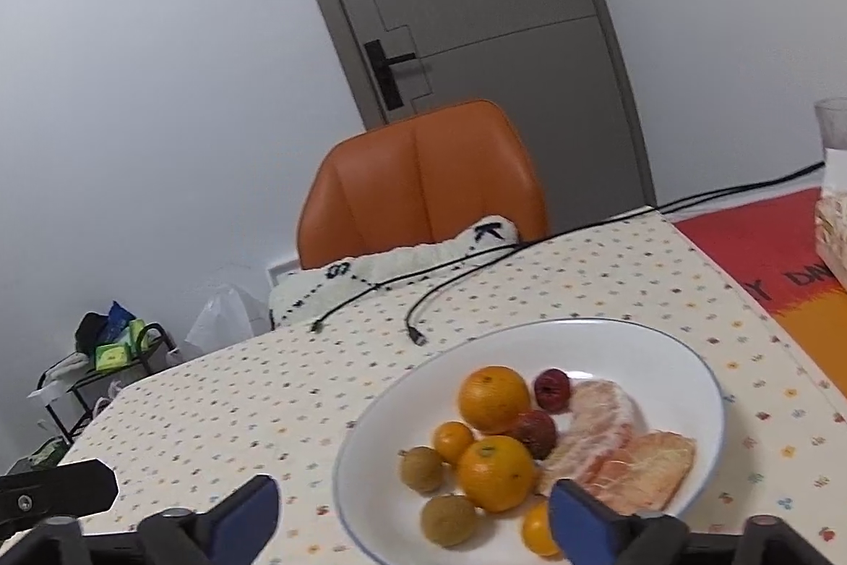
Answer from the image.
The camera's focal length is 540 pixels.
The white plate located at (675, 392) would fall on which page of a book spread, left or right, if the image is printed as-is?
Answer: Right.
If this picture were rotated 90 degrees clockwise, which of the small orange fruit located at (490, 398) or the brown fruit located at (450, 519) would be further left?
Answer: The brown fruit.
